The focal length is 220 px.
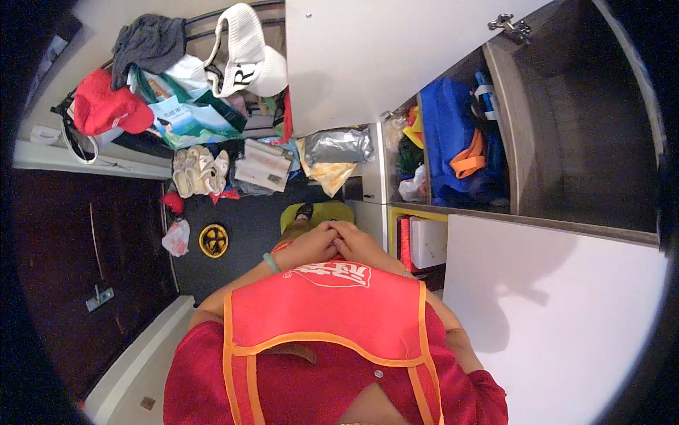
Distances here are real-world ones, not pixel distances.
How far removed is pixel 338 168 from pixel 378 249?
755 millimetres

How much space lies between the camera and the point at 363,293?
9.24 inches

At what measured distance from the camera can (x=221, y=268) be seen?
62.93 inches

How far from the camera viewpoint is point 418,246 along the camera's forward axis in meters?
0.692

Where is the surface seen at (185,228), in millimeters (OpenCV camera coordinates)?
(-1291, 209, 1438)

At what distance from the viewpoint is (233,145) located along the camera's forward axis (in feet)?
3.302

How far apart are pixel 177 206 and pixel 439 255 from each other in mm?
1804

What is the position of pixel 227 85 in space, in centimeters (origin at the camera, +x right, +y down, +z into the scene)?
(-20.7, -21.2, 30.9)

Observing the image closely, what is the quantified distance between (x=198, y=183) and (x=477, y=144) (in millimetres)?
1197

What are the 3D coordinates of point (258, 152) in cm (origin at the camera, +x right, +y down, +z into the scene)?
(-43.4, -26.2, 103.8)

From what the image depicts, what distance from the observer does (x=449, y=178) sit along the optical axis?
51.6 cm

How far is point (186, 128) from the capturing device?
1.412ft

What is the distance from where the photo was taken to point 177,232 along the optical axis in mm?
1409

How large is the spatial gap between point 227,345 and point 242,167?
103.6 centimetres

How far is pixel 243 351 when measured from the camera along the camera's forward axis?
0.133 meters

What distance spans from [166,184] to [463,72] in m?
2.072

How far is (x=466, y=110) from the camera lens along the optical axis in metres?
0.456
